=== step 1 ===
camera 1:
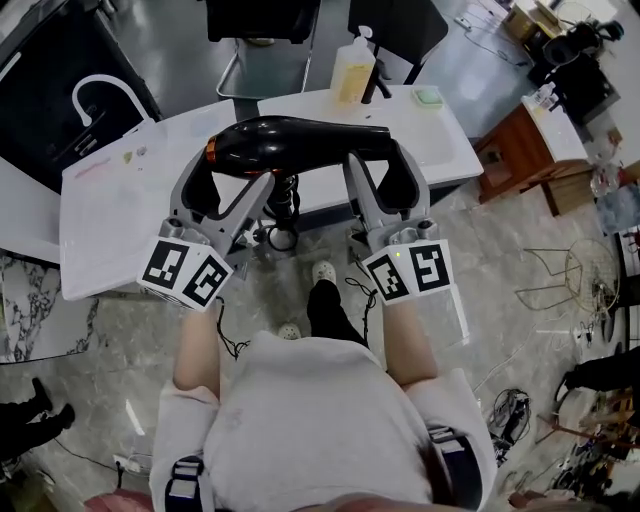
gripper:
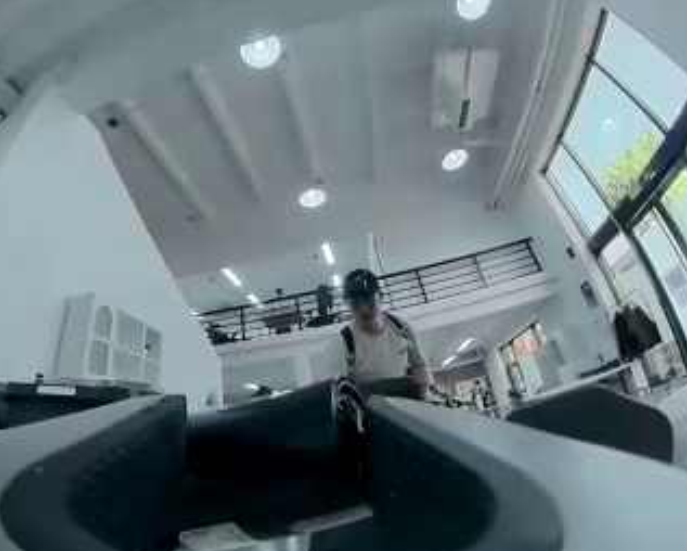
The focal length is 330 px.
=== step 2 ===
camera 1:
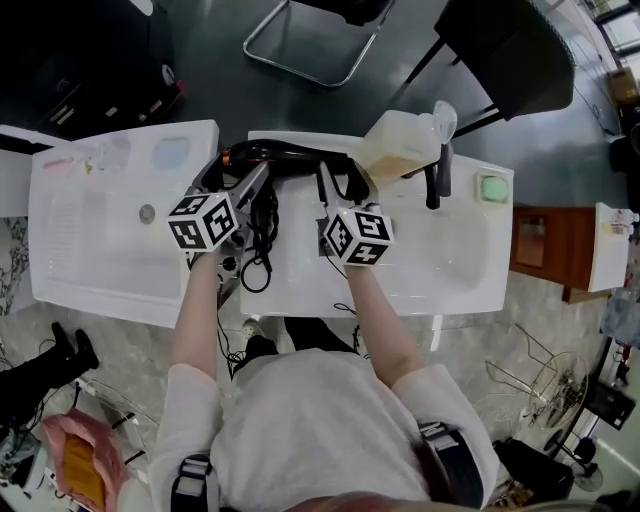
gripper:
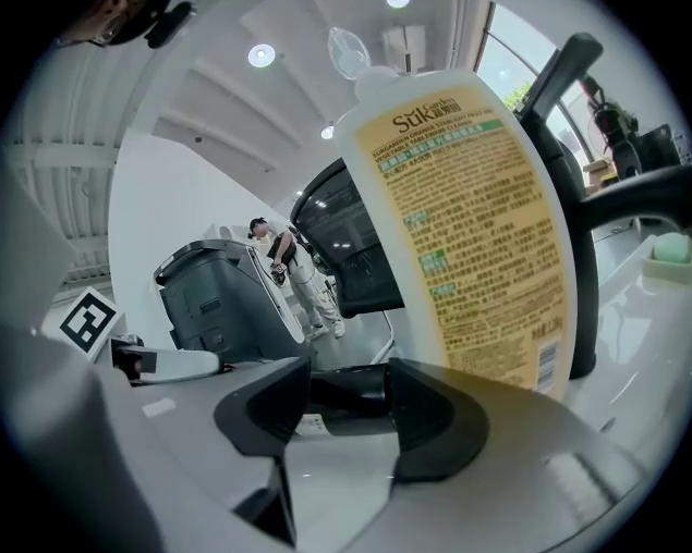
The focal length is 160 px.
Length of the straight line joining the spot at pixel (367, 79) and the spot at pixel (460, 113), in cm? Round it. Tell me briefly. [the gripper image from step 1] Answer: About 161cm.
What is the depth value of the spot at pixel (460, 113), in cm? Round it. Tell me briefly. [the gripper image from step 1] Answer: Roughly 488cm from the viewpoint.
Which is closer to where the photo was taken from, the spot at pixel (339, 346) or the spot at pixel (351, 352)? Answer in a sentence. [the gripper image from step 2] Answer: Pretty sure it's the spot at pixel (351, 352).
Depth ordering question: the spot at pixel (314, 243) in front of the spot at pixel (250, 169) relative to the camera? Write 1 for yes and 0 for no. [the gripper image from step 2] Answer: 1
